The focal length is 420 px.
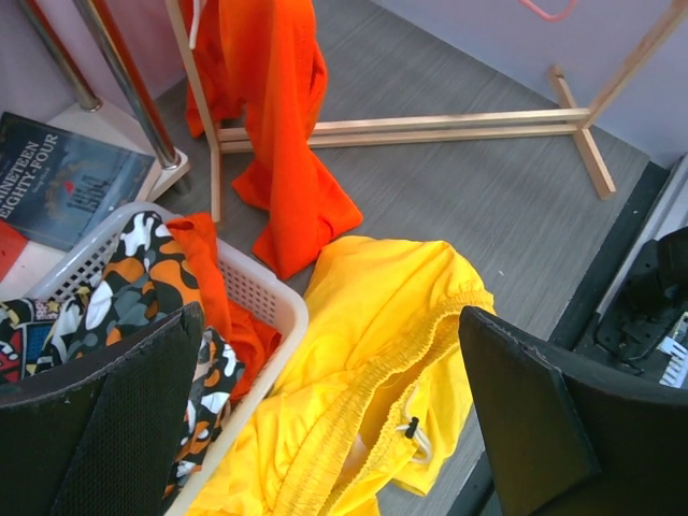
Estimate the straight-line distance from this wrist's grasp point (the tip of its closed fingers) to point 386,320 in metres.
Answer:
0.375

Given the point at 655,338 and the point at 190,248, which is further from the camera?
the point at 655,338

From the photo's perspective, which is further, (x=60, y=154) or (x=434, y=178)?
(x=434, y=178)

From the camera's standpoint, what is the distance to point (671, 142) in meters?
0.691

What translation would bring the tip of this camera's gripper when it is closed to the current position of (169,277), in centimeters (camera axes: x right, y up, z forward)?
(-14.4, 0.3, 20.5)

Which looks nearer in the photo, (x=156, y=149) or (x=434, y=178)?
(x=156, y=149)

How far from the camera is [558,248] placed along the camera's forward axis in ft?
2.020

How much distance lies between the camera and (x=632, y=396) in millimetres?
66

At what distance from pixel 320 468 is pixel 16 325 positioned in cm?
32.6

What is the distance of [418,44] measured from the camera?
0.788m

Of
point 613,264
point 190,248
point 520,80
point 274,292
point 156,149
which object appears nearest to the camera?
point 190,248

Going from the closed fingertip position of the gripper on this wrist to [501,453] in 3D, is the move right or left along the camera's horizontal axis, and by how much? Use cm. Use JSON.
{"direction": "right", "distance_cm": 4.5}

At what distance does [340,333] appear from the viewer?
50.8 cm

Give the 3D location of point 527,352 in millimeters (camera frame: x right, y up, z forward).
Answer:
(42, -21, 97)

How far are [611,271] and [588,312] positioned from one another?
0.261 feet

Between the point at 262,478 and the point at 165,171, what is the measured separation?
39.4 centimetres

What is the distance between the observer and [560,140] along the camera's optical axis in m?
0.706

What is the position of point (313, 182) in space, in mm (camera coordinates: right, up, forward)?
(-31, 76, 413)

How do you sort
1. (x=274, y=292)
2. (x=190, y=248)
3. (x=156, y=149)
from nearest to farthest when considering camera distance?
(x=190, y=248) → (x=274, y=292) → (x=156, y=149)

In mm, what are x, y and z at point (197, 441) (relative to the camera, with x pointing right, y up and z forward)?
(-123, -151, 350)

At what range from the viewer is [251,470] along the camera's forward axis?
0.412m

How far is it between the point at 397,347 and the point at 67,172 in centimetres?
45.8

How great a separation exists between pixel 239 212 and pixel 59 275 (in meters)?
0.238

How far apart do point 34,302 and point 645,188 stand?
2.802 ft

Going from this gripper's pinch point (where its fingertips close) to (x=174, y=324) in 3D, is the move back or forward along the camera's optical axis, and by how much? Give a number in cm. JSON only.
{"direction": "back", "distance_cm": 2.9}

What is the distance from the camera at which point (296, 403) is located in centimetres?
44.5

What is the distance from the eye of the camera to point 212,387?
34.1cm
